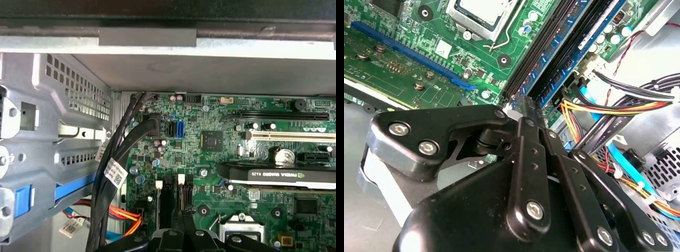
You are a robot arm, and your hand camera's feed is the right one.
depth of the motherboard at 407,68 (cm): 16.6
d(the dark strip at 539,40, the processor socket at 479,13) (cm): 5.3
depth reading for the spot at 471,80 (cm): 20.1
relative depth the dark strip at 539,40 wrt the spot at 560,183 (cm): 8.2
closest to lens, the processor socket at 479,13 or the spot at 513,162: spot at 513,162
